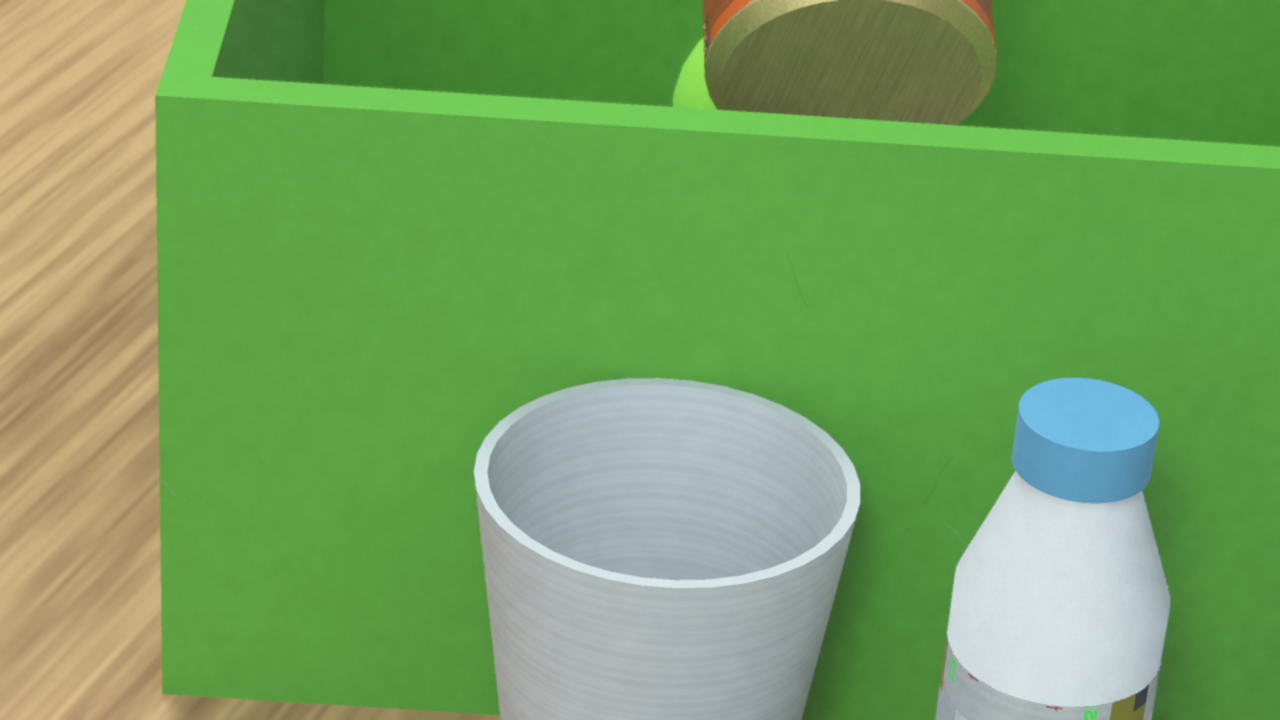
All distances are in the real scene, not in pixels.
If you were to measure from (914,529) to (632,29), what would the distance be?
0.298 meters

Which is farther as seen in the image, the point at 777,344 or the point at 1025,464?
the point at 777,344

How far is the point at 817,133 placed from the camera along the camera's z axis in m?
0.784

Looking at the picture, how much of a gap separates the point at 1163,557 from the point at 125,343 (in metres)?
0.338

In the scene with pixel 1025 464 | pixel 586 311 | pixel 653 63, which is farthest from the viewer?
pixel 653 63

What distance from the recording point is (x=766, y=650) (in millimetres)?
760

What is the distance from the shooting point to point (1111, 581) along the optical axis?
2.386 feet

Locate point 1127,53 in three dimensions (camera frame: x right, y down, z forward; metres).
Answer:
(0.156, -0.098, 1.086)

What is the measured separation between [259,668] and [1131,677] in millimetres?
238

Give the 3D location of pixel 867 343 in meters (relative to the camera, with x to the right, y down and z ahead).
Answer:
(0.054, -0.004, 0.809)

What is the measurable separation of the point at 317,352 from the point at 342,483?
0.123 ft

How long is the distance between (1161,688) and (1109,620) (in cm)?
13.7

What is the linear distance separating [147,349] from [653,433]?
247 millimetres

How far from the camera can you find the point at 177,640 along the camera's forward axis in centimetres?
85.8

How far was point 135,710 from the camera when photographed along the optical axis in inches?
33.85

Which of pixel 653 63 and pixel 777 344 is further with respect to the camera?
pixel 653 63

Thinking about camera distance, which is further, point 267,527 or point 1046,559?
point 267,527

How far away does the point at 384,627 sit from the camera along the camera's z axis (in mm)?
854

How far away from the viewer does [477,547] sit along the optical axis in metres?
0.841

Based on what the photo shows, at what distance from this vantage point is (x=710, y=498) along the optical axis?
82.2cm

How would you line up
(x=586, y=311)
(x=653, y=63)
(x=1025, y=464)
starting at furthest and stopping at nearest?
(x=653, y=63) > (x=586, y=311) > (x=1025, y=464)

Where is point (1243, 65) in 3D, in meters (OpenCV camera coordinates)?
(0.193, -0.094, 1.088)

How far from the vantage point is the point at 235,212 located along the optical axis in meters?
0.795
